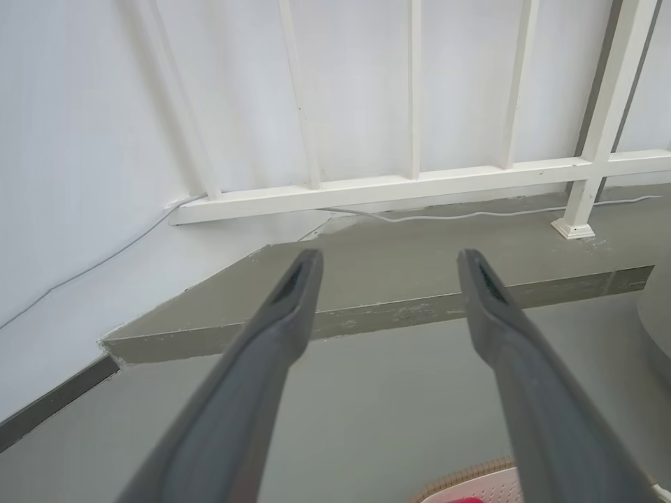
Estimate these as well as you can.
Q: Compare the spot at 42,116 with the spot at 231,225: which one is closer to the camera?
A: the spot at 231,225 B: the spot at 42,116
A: B
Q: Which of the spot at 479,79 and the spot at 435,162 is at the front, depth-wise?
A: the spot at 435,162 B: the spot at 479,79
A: B
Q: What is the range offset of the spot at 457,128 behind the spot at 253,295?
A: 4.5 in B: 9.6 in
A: A
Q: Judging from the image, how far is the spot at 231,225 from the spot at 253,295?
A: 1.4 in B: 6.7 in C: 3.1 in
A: B
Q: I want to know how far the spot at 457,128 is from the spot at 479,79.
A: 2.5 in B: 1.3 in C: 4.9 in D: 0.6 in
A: C
